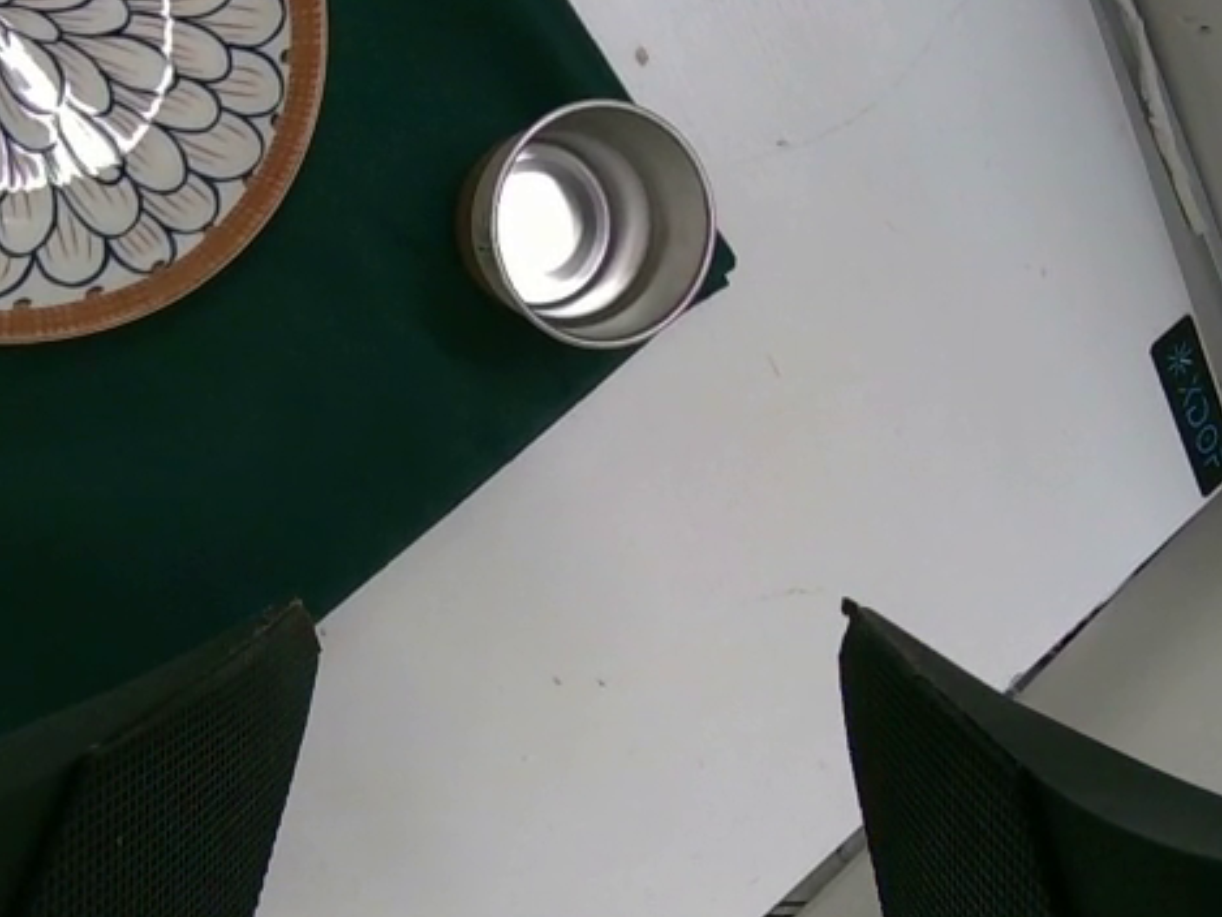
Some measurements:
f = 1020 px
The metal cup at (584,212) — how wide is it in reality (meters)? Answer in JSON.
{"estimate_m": 0.084}
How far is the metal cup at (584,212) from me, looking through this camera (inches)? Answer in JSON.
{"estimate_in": 16.2}
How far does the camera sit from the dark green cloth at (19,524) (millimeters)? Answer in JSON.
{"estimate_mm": 357}
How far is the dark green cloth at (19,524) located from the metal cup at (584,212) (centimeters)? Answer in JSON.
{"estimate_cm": 24.0}
